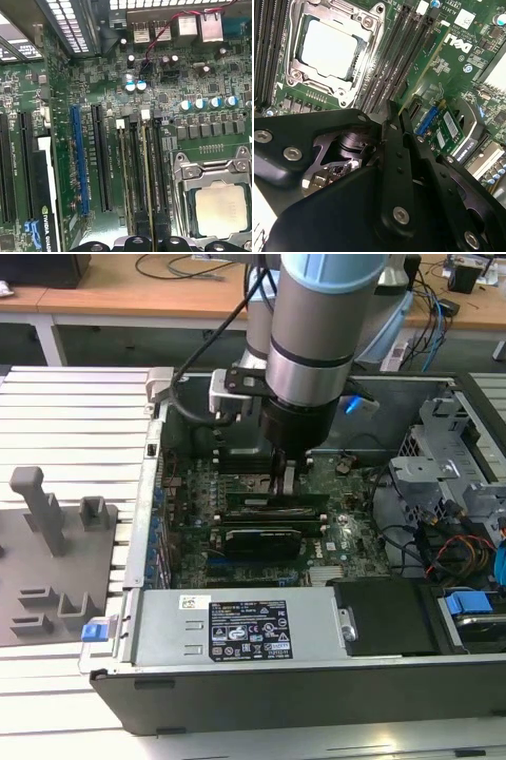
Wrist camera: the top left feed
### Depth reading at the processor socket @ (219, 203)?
20.7cm

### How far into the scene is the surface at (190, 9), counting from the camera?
18.7cm

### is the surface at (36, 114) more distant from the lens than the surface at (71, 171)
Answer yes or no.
Yes

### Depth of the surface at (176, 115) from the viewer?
21.7cm

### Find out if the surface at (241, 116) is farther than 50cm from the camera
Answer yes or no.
No

